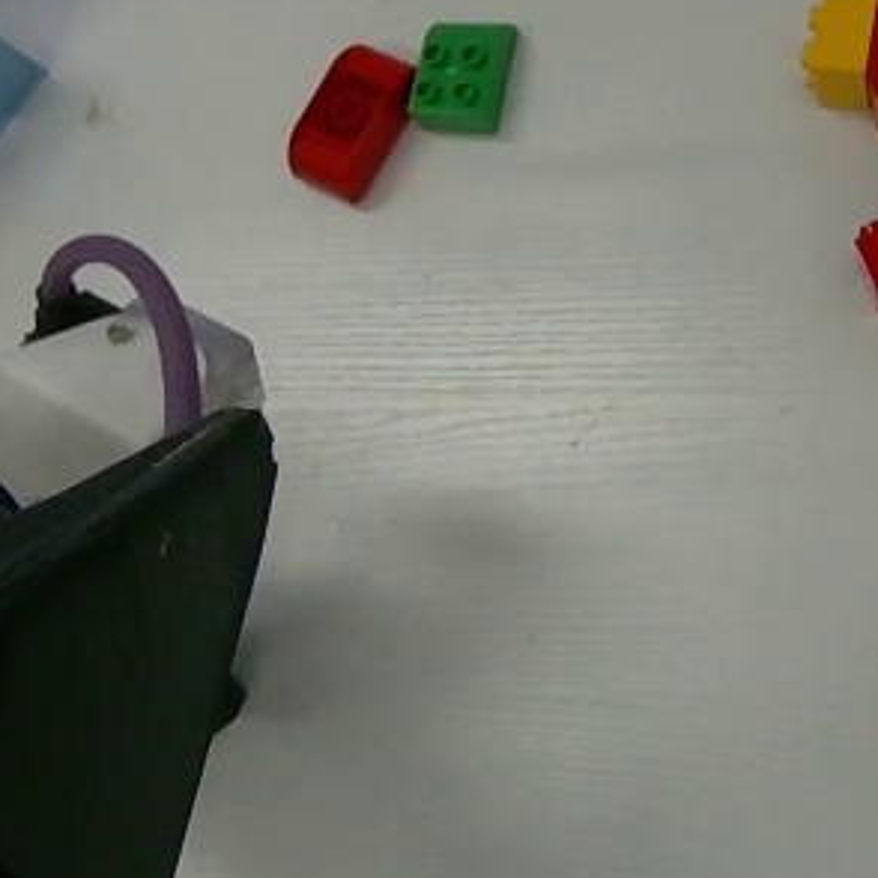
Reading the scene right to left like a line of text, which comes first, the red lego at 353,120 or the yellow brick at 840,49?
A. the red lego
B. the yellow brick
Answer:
B. the yellow brick
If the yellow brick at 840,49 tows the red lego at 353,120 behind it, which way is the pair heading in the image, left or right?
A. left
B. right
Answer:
B. right
